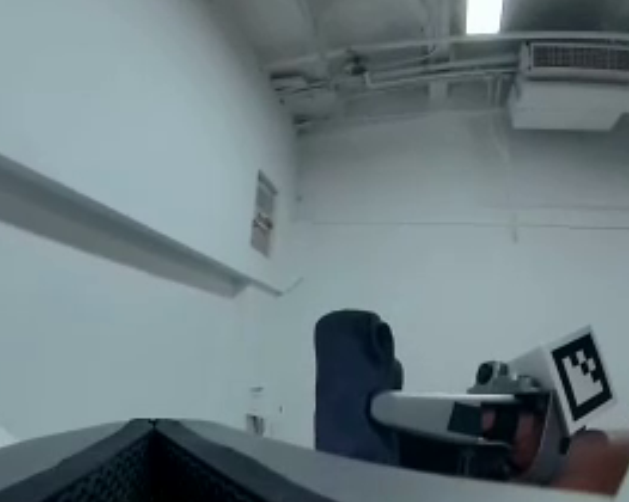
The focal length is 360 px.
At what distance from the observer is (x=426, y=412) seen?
0.802ft

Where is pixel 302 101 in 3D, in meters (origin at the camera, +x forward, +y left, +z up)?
(3.016, 0.043, 1.246)

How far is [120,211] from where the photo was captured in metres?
1.17

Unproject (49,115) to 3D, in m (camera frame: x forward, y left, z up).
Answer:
(0.834, 0.757, 0.427)

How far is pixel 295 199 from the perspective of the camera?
3231 millimetres

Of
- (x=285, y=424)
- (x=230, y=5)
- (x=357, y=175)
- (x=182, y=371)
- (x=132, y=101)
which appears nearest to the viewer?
(x=132, y=101)

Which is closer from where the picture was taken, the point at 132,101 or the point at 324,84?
the point at 132,101

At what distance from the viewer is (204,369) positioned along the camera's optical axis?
2.09m

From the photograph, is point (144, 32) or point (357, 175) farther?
point (357, 175)

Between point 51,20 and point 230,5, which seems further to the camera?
point 230,5

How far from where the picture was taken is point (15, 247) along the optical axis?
2.829 feet

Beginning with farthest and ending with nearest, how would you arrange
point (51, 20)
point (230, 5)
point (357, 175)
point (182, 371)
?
1. point (357, 175)
2. point (230, 5)
3. point (182, 371)
4. point (51, 20)

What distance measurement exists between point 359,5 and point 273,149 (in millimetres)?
1169

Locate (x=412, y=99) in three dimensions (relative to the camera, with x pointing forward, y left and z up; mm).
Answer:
(3197, -901, 1273)

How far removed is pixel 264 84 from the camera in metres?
2.59

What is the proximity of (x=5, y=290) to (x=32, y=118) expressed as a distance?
56.2 centimetres

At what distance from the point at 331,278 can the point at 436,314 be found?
2.711 ft

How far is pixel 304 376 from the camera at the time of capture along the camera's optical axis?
2835 mm

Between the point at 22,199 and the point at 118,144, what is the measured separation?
1.352 ft

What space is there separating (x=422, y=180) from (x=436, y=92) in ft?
2.41

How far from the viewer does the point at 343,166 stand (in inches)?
127.92

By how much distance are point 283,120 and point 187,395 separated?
88.69 inches

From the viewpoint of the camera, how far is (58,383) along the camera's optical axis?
1.03 metres
